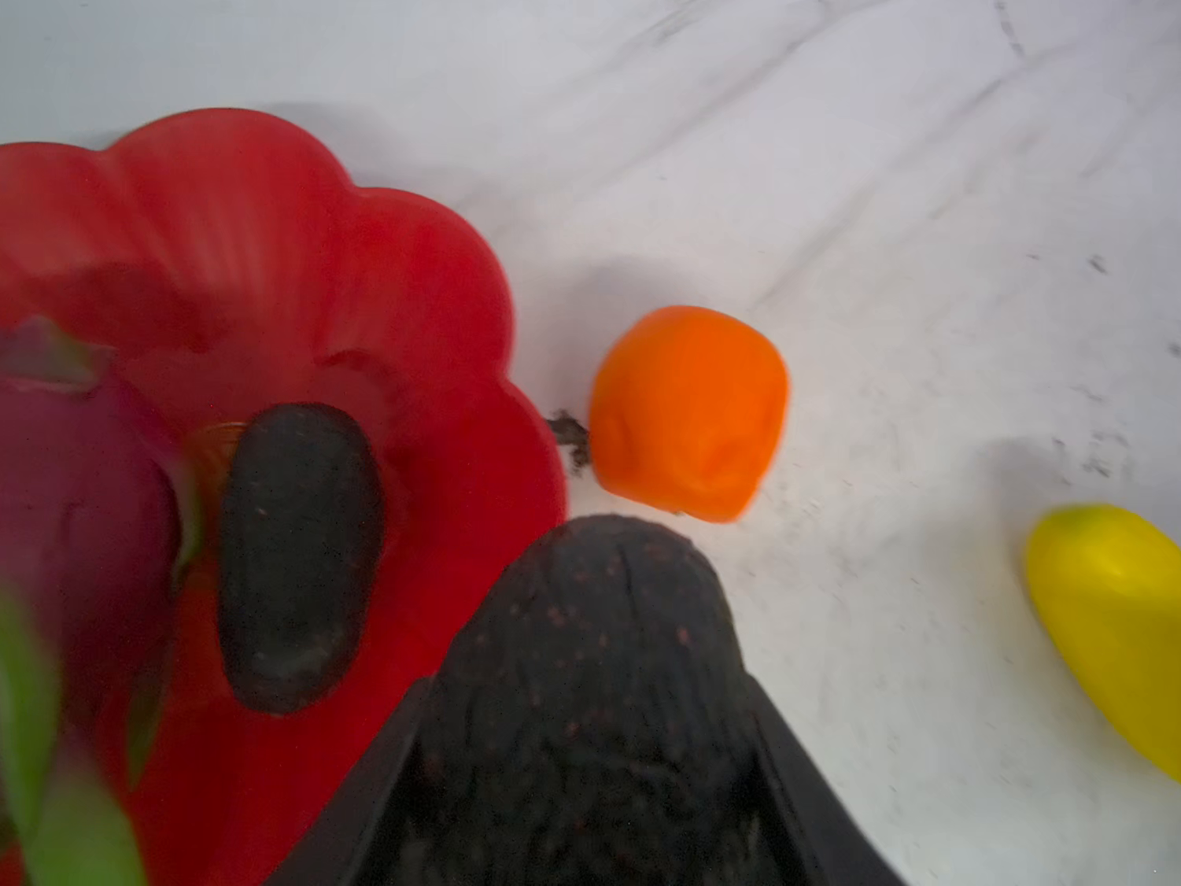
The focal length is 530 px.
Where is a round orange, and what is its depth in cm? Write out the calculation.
Position in the image: (689, 389)
Edges: (660, 508), (714, 310)
Apparent size = sqrt((714 - 660)^2 + (508 - 310)^2) = 205 px
Actual size ≈ 6.5 cm
Distance from the camera = focal length * actual size / apparent size = 530 * 6.5 / 205 = 16.8 cm
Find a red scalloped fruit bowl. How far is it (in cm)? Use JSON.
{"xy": [201, 245], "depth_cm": 20.8}
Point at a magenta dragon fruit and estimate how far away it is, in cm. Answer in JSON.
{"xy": [18, 494], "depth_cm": 13.2}
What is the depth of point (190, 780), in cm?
16.7
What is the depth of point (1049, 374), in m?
0.266
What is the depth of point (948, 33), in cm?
32.0
